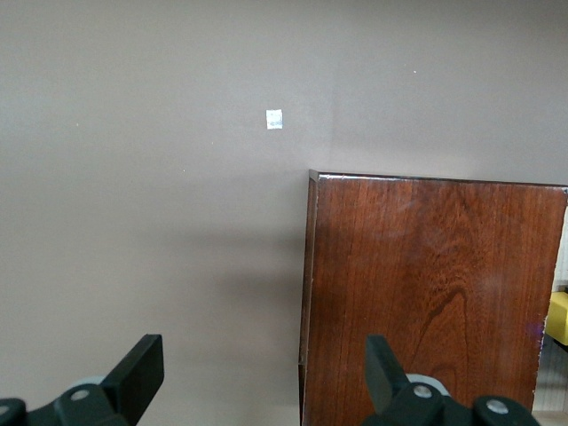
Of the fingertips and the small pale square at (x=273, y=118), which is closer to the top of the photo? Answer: The small pale square at (x=273, y=118)
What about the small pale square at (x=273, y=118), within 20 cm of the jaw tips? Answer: No
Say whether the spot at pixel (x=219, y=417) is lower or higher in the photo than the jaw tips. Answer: Lower
